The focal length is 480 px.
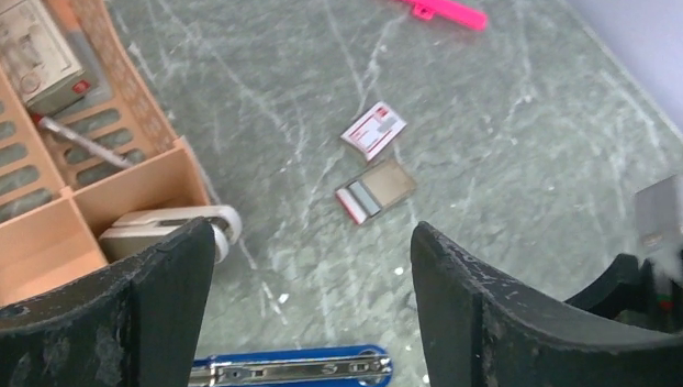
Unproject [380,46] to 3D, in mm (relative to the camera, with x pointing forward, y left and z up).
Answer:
(557, -46, 174)

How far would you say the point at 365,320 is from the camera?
0.42 meters

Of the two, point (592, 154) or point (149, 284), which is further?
point (592, 154)

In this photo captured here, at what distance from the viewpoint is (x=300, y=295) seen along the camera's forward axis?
412 mm

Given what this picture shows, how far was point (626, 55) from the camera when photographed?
720mm

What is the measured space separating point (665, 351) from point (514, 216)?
496 millimetres

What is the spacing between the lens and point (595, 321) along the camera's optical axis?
76mm

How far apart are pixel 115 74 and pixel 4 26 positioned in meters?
0.09

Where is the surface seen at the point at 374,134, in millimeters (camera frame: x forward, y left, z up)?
(489, -34, 61)

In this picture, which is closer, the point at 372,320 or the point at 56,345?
the point at 56,345

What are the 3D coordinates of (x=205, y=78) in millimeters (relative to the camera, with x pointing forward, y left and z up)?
(470, 137, 116)

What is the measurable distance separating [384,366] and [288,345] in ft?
0.27

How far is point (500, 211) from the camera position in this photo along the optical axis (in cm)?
51.1

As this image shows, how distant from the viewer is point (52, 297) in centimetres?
8.4

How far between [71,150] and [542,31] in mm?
607

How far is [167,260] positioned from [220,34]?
44.1 cm

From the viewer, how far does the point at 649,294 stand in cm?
25.5

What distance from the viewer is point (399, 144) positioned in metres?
0.51

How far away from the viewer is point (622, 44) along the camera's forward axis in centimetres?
71.9

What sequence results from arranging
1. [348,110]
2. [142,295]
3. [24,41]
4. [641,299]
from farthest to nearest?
[348,110] > [24,41] > [641,299] > [142,295]

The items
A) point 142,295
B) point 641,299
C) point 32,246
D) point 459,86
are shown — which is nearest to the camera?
point 142,295

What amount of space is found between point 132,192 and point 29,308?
0.29 meters
